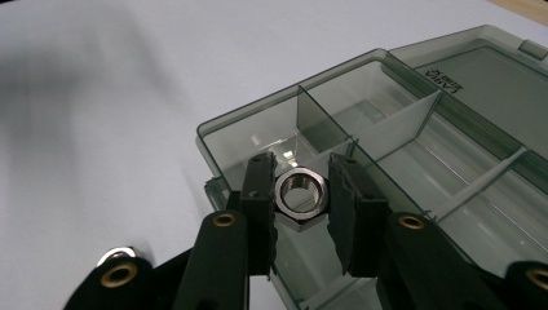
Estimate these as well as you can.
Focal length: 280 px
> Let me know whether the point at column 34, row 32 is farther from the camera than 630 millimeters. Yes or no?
No.
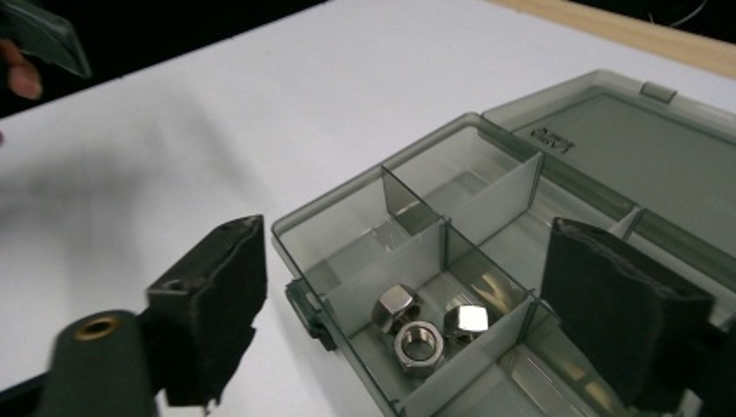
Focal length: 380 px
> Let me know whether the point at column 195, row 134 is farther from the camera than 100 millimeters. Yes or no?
Yes.
